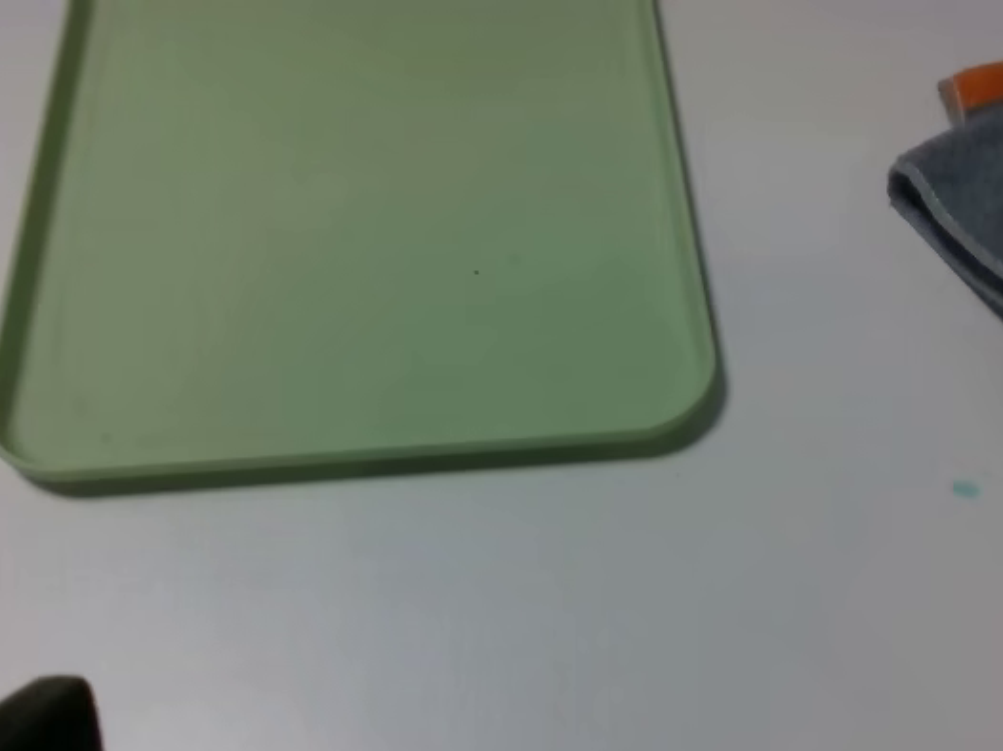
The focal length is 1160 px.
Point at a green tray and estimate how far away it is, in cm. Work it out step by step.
Position in the image: (338, 237)
Edges: (18, 243), (695, 243)
Apparent size = 695 - 18 = 677 px
Real size: about 27.3 cm
Distance from the camera = focal length * real size / apparent size = 1160 * 27.3 / 677 = 46.8 cm
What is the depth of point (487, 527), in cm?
40.8
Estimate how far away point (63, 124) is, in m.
0.515
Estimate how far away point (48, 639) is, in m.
0.392
